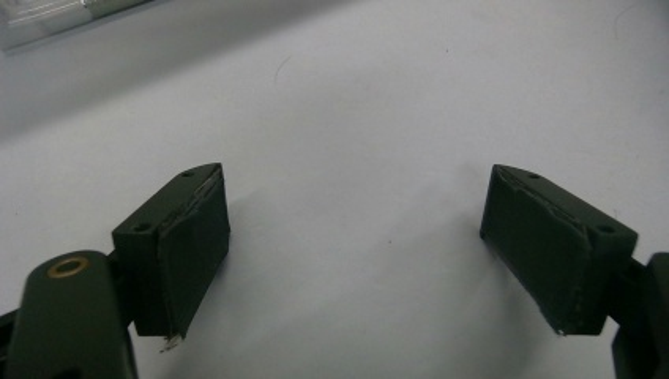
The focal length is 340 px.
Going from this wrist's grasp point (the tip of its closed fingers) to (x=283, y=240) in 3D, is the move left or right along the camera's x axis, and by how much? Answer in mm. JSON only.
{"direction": "left", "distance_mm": 25}

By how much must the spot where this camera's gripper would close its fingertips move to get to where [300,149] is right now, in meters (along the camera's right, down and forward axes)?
(-0.022, -0.016, 0.006)

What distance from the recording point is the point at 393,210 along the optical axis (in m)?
0.109

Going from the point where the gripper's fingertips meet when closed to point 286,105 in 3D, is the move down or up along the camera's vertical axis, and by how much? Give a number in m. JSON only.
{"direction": "up", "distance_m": 0.033}

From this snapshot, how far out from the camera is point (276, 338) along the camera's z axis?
92mm

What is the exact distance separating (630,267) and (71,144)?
6.26 inches

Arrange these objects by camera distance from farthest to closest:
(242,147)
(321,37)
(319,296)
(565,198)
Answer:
1. (321,37)
2. (242,147)
3. (319,296)
4. (565,198)

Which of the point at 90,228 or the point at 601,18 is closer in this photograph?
the point at 90,228

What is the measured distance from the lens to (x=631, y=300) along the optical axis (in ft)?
0.198

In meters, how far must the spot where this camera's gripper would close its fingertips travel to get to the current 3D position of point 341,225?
0.013

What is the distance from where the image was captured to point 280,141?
11.9 centimetres

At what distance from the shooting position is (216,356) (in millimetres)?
90

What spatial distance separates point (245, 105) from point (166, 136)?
3.0 centimetres

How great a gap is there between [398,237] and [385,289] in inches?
0.64

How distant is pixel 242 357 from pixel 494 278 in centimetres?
7.4

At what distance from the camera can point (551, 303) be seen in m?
0.071

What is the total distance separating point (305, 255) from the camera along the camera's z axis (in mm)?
102

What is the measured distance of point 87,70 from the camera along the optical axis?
131 millimetres

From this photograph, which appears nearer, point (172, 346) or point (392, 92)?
point (172, 346)

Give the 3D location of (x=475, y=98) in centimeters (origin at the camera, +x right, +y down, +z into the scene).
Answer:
(5.3, -3.4, 12.8)

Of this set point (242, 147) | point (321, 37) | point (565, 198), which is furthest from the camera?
point (321, 37)

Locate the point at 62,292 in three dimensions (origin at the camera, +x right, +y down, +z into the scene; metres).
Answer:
(-0.041, 0.016, 0.052)

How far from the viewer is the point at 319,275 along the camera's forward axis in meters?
0.100

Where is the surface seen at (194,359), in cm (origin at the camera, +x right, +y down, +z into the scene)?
(-3.7, 4.5, 9.0)

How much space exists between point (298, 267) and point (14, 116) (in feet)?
0.383

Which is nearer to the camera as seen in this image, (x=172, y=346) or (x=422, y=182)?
(x=172, y=346)

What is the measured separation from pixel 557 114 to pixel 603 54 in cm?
4.1
